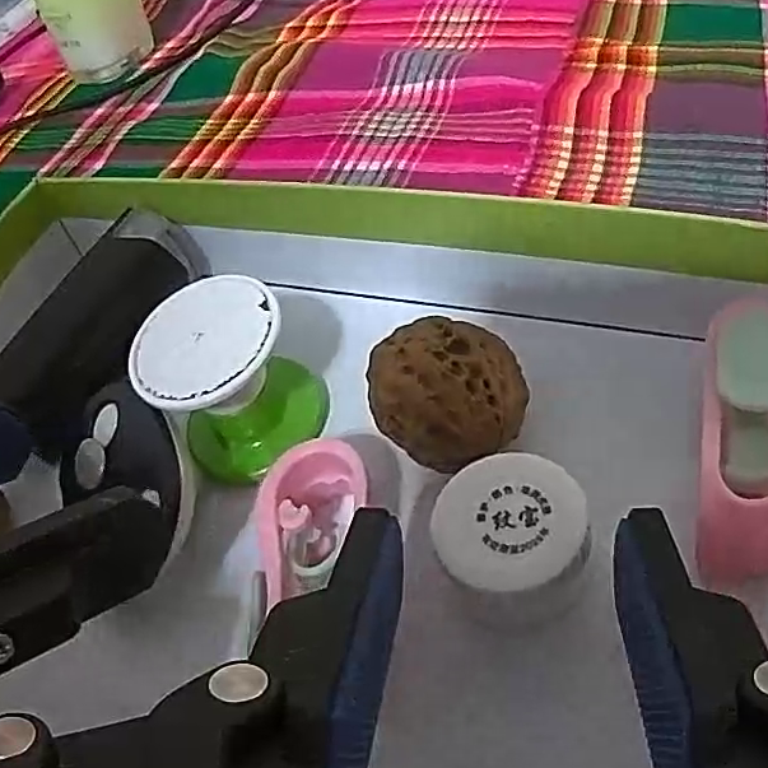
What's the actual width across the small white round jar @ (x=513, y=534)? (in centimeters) Just about 2.6cm.
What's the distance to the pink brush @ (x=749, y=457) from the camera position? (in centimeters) Looks like 12.6cm.
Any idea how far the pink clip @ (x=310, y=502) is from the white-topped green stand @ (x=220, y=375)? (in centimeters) Best guess: 2.9cm.
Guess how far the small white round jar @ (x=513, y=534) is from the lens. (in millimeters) 125mm from the camera.
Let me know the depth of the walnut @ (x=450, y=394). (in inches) 5.5in.
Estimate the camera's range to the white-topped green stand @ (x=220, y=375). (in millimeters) About 139mm.
